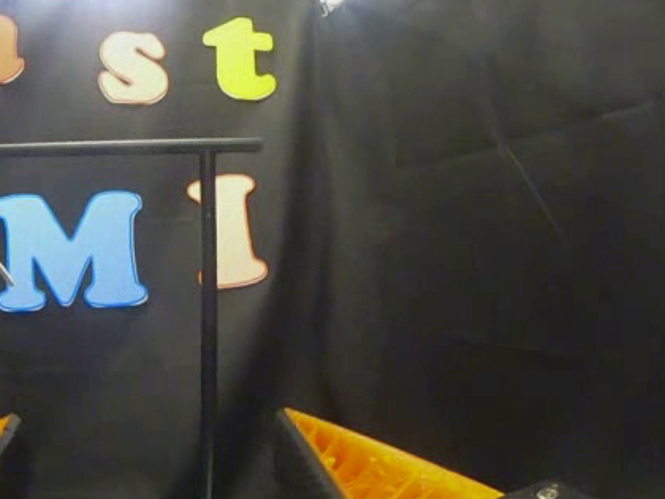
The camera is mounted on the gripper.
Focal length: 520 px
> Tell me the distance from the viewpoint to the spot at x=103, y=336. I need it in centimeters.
96.2 centimeters
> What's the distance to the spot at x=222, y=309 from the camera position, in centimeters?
108.2 centimeters
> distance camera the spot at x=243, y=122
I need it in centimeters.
118.4 centimeters
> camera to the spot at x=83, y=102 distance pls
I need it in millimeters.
1011 millimeters
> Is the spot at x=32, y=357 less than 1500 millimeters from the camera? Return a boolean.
True
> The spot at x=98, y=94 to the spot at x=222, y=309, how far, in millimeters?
635 millimeters
